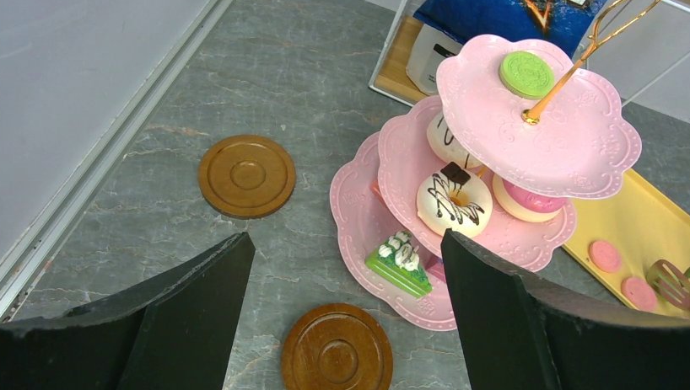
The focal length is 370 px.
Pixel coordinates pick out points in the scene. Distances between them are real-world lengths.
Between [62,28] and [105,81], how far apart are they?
8.6 centimetres

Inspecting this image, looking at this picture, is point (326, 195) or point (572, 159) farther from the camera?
point (326, 195)

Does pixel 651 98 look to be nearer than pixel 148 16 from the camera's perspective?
No

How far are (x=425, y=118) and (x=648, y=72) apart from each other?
21.03 inches

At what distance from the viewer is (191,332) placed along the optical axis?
0.090 metres

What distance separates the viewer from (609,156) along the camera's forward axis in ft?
0.866

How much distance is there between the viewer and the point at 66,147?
1.368 feet

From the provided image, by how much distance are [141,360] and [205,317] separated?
0.101 feet

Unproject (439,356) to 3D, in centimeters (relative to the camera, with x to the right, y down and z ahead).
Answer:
(9.9, 17.0, 37.9)

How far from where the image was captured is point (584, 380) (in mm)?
63

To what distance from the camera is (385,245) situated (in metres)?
0.382

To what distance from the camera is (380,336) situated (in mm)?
368

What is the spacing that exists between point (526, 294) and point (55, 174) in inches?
19.55

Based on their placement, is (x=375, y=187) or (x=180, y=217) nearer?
(x=180, y=217)

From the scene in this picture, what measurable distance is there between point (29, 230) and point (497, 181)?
0.494 m

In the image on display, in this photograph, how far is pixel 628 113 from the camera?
65.6 centimetres

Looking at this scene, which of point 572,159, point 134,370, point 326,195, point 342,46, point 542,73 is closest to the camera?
point 134,370

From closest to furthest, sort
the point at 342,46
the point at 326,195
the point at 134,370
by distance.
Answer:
the point at 134,370, the point at 326,195, the point at 342,46

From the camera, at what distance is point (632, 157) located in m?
0.258

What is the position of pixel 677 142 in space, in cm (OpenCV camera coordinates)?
(60.4, -9.5, 64.4)

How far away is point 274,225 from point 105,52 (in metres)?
0.284

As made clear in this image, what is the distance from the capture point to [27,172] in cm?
37.6

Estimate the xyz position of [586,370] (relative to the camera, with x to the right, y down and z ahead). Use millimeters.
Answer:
(42, 30, 62)
